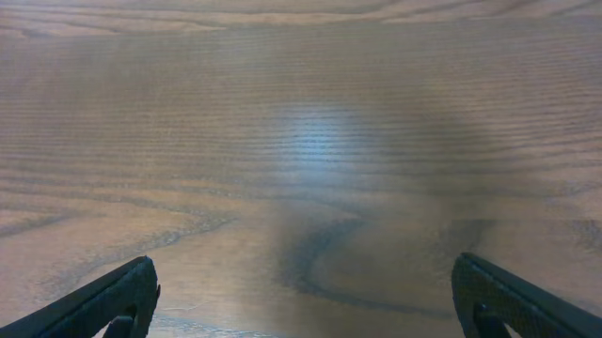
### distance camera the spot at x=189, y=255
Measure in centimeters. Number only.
18.4

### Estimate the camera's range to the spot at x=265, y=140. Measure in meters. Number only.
0.219

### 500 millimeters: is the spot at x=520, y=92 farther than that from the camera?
no

